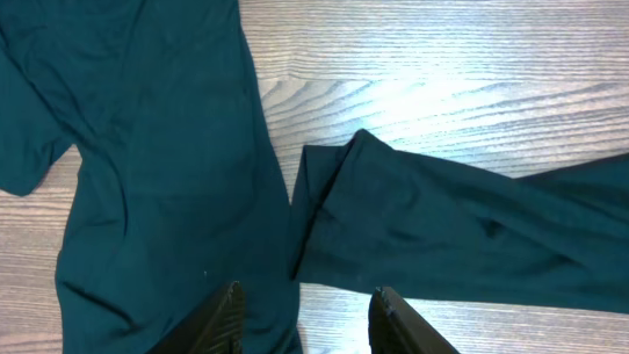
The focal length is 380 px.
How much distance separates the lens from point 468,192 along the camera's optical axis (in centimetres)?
37.6

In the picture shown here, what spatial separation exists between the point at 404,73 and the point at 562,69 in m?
0.157

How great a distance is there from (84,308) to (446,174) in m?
0.409

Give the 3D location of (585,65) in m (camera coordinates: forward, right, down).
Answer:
(0.375, 0.271, -0.111)

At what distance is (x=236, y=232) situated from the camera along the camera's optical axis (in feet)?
1.278

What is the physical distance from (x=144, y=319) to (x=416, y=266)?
0.953ft

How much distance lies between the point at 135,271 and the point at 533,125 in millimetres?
441

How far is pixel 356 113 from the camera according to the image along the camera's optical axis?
1.275 feet

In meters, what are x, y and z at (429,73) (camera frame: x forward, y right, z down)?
(0.383, 0.117, -0.105)

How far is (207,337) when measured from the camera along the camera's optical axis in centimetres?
6.7

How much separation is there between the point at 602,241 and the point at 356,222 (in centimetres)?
23.9

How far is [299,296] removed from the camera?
1.321 ft

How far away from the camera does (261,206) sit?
0.389 meters

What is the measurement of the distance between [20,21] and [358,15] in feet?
1.183

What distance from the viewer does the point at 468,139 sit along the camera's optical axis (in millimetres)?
385

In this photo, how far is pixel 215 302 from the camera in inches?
3.16

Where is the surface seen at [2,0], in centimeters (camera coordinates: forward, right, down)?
(39.0, -33.4, -18.9)

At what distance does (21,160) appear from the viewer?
399mm
